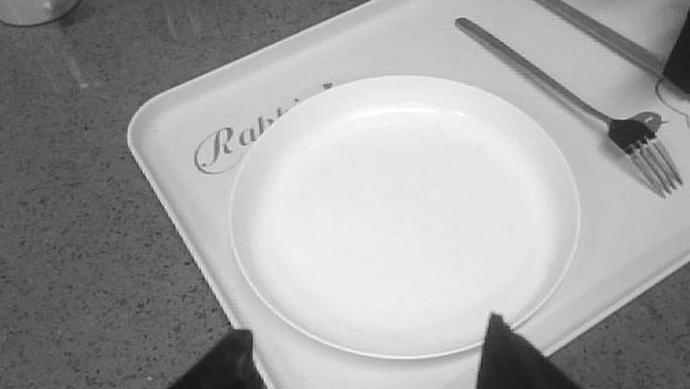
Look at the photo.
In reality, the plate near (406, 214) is 18.2 centimeters wide.
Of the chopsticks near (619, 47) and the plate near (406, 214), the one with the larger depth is the chopsticks.
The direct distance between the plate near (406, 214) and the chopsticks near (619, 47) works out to 19.2 centimeters.
